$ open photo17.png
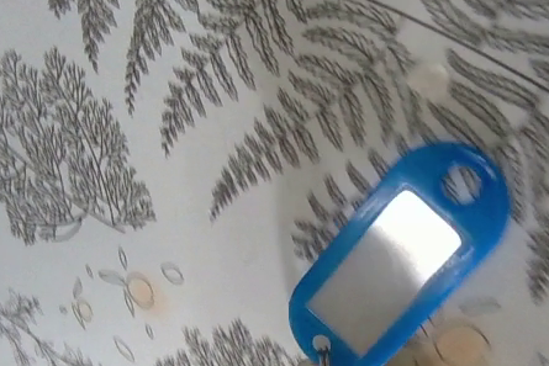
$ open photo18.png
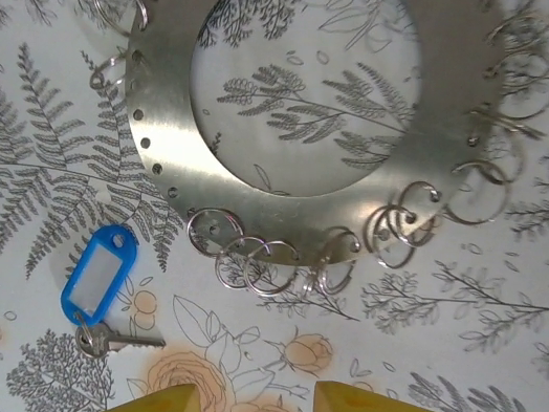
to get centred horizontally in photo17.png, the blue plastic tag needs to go left.
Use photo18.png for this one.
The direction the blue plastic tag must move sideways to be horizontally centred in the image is right.
